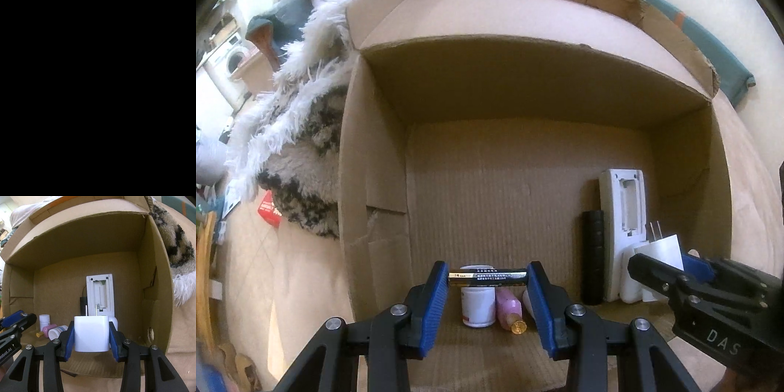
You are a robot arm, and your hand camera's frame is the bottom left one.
range to the white plug charger located at (91, 333) (cm) = 9.2
the box located at (159, 280) camera range (cm) = 8.5
point (111, 235) distance from viewpoint (cm) = 11.5
point (112, 236) observed depth (cm) = 11.9
closest to lens, point (26, 342) or point (167, 282) = point (167, 282)
point (35, 318) z-depth (cm) = 12.8
camera proximity point (55, 280) vs point (91, 345) = point (91, 345)
